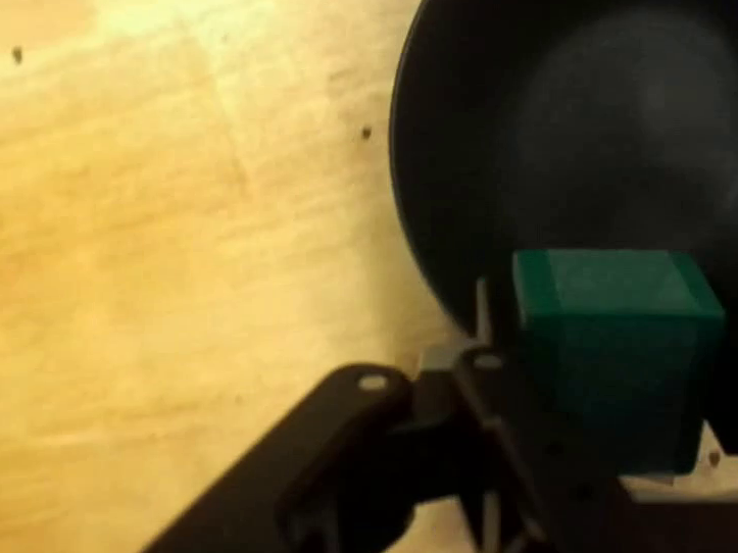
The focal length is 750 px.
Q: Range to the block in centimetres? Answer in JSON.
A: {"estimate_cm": 13.4}
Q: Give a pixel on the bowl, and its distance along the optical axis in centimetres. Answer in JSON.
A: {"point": [641, 127], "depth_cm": 30.0}
